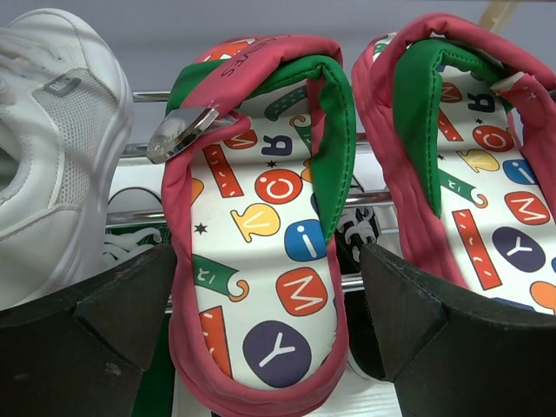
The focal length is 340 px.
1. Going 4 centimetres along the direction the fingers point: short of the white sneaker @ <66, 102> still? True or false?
True
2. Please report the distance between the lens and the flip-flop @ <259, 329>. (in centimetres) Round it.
Approximately 14 centimetres
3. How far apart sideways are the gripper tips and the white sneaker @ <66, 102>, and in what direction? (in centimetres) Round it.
11 centimetres left
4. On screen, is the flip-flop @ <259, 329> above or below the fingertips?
Below
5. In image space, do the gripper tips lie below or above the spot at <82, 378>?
Above
